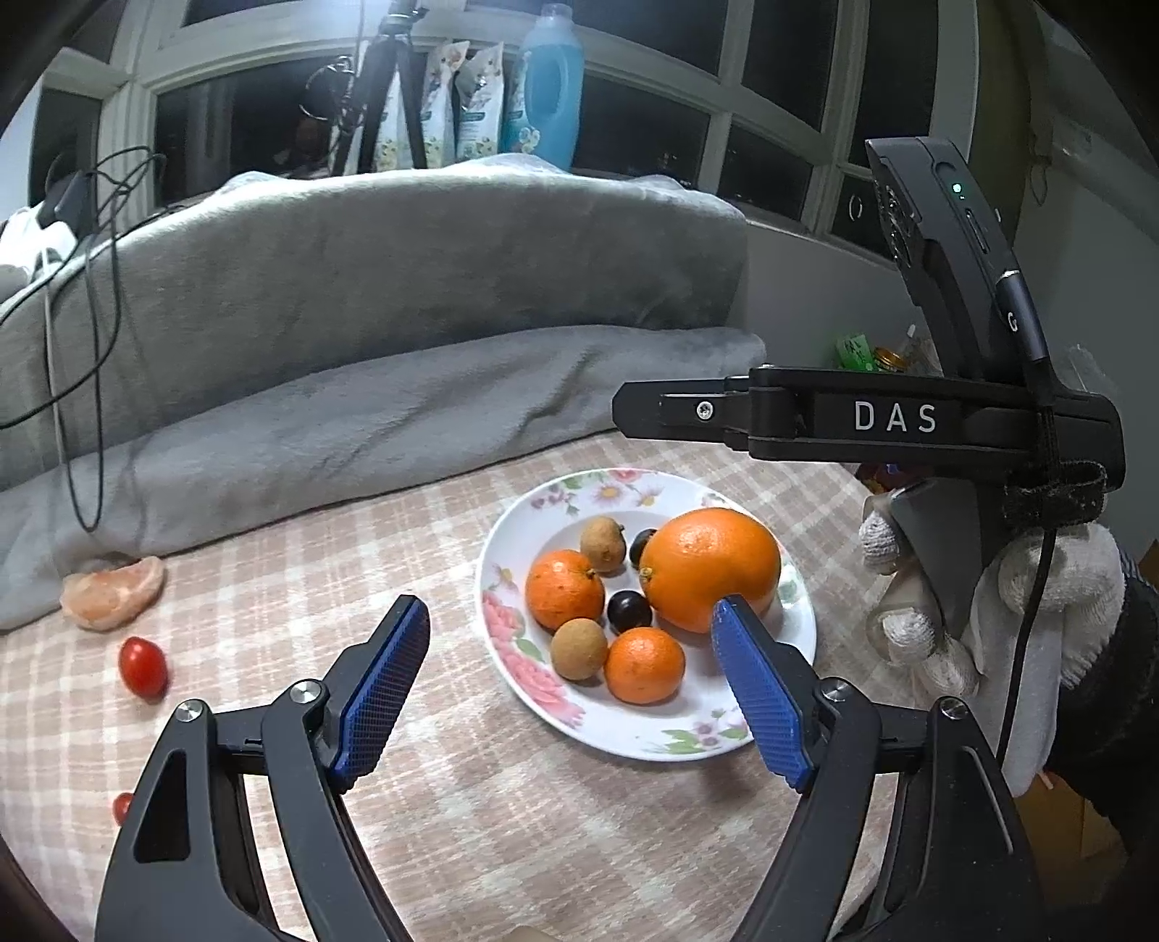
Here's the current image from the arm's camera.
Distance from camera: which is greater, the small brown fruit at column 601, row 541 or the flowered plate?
The small brown fruit is further away.
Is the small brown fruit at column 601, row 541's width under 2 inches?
Yes
